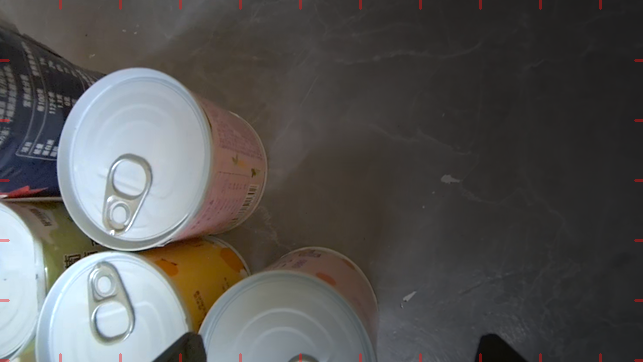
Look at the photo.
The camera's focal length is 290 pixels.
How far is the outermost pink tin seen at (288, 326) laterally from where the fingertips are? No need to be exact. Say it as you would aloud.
Left nineteen millimetres.

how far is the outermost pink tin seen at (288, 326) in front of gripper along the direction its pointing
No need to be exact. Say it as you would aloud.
Seventeen millimetres.

